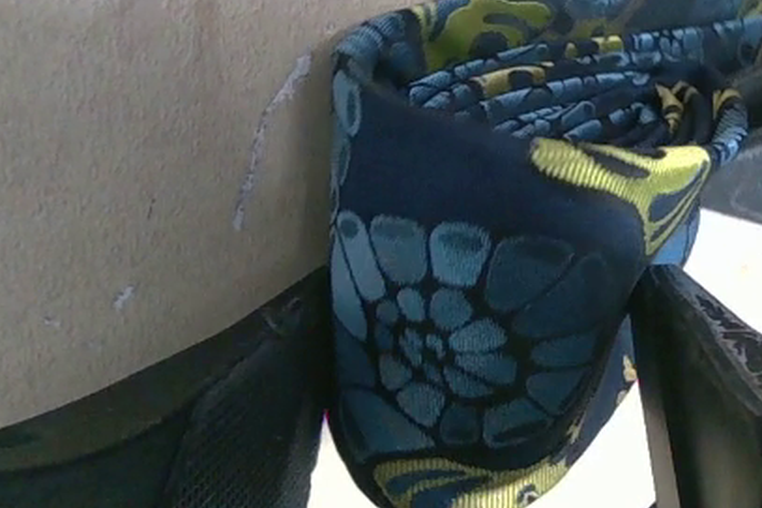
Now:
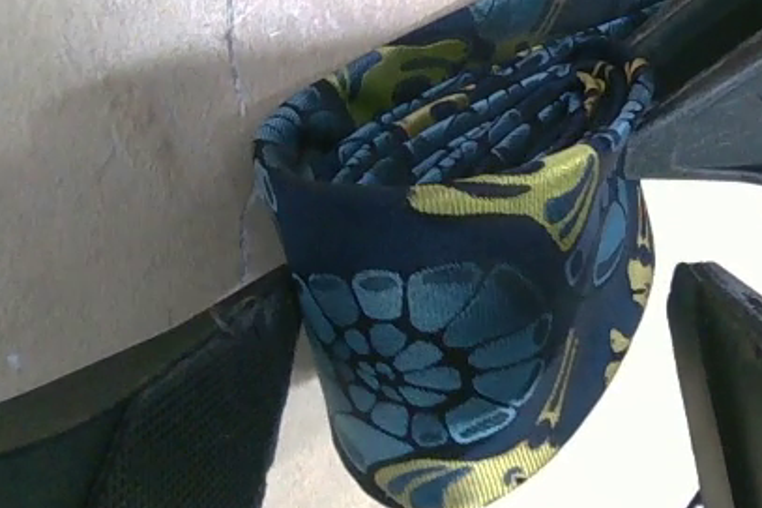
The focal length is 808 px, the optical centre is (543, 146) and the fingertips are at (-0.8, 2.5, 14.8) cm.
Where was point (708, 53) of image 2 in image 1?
out of view
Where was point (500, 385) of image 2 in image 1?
[549, 388]
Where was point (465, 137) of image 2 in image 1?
[537, 115]
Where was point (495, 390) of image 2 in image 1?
[543, 394]
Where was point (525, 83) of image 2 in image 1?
[600, 78]
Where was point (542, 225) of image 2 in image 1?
[641, 220]
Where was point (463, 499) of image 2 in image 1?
out of view
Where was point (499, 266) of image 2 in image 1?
[592, 254]
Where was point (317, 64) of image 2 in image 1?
out of view
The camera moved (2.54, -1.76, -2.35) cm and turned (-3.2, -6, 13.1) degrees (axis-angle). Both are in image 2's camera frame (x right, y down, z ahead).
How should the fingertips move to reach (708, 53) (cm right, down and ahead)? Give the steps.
In image 1: out of view, so can't triangulate
Depth ≈ 20.4 cm
Right of the camera = (x - centre x) * depth / focal length = (708 - 543) * 20.4 / 808 = 4.2 cm
Down from the camera = (y - centre y) * depth / focal length = (53 - 146) * 20.4 / 808 = -2.3 cm
From the fingertips = (right, down, depth) - fingertips = (4.2, -2.3, 20.4) - (-0.8, 2.5, 14.8) = (5.0, -4.8, 5.6) cm
Would the fingertips close on that exact spot? no
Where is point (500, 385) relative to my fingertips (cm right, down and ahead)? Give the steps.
In image 1: (549, 388)
Lens distortion: small
Corrected for the turn = (549, 388) rotated by (3.2, 6, -13.1) degrees = (682, 325)
Shift in x = 682 - 500 = 182 px
Pixels from centre = 682 - 543 = 139 px
Depth = (focal length * move right - pixels from centre * move ahead) / shift = (808 * 2.54 - 139 * (-2.35)) / 182 = (2052.32 - (-326.65)) / 182 = 2378.97 / 182 = 13.1 cm
Right of the camera = (x - centre x) * depth / focal length = (500 - 543) * 13.1 / 808 = -0.7 cm
Down from the camera = (y - centre y) * depth / focal length = (385 - 146) * 13.1 / 808 = 3.9 cm
From the fingertips = (right, down, depth) - fingertips = (-0.7, 3.9, 13.1) - (-0.8, 2.5, 14.8) = (0.1, 1.4, -1.7) cm
Would the fingertips close on that exact spot? yes
